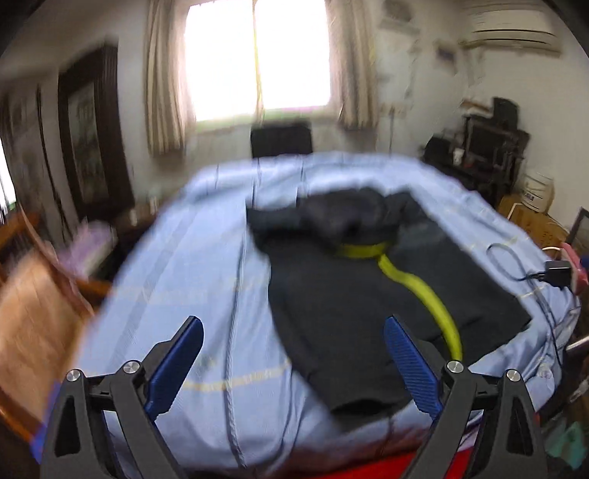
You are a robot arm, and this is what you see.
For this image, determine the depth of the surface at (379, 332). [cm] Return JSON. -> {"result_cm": 23.3}
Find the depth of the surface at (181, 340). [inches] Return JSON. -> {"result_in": 3.3}
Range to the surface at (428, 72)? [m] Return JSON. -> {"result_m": 1.330}
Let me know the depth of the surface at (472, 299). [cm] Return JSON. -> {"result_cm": 26.5}
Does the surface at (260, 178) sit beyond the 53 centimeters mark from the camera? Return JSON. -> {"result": true}
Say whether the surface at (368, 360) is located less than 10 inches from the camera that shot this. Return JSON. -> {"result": true}
